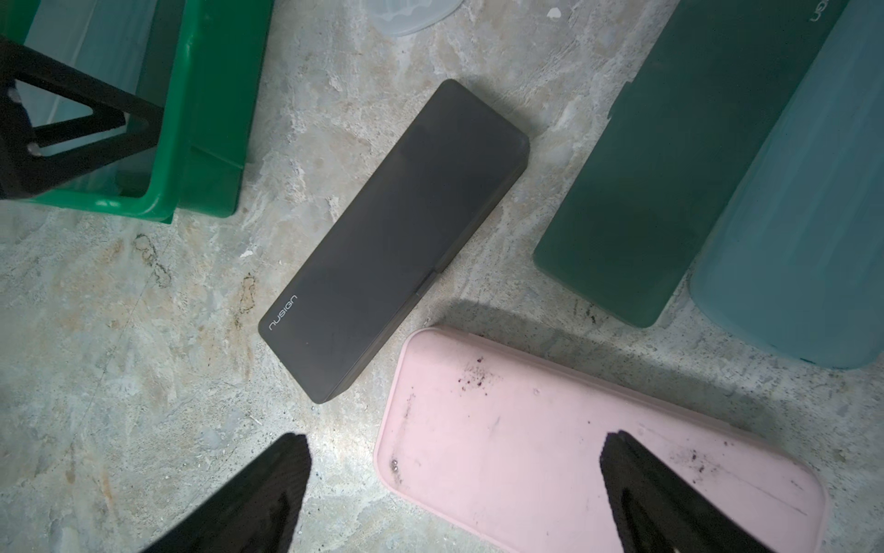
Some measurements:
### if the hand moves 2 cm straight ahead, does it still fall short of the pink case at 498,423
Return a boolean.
true

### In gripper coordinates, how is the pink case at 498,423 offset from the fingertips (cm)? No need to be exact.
right 3 cm; down 5 cm; forward 5 cm

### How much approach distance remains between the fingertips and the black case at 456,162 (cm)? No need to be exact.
about 13 cm

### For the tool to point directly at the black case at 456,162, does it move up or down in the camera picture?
up

